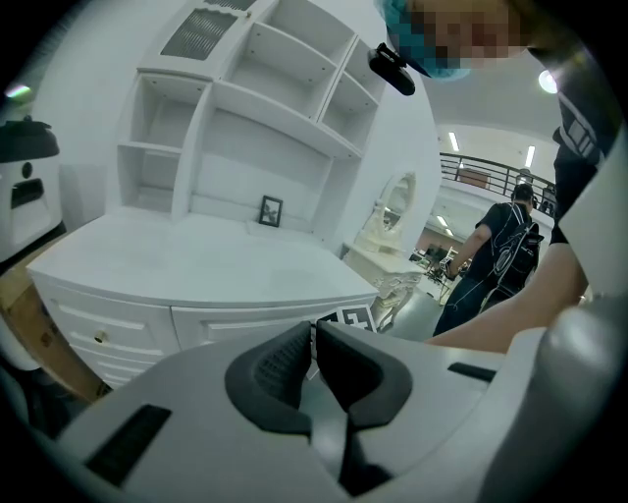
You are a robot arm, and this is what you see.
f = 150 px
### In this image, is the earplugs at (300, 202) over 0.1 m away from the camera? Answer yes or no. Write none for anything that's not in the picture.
none

### Find a cabinet. Give the pixel, then the depth in m. Write none for anything that's not in the picture.
(195, 264), 0.302 m

